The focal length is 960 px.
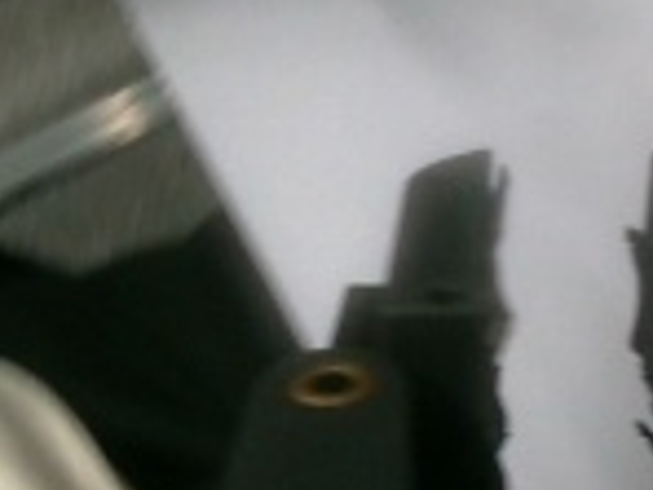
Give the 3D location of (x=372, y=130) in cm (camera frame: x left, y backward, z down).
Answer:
(-1.3, -26.1, -3.1)

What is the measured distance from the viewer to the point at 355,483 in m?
0.062

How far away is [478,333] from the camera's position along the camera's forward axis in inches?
3.06

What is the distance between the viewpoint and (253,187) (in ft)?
0.860

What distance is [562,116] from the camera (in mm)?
241

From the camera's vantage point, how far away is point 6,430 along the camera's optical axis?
0.839 feet

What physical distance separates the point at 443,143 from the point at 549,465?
0.310 feet

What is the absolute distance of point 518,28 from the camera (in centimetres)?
26.6

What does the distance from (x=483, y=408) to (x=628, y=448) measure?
11.7cm

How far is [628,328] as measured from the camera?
19.9 centimetres

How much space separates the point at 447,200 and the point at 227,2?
0.238 metres

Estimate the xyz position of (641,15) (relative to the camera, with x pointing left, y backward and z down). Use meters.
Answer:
(-0.088, -0.254, -0.064)

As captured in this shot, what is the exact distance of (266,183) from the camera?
261 mm

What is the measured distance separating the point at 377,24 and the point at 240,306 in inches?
3.75

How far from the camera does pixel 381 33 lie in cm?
28.5

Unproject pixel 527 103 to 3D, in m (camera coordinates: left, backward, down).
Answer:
(-0.053, -0.248, -0.037)
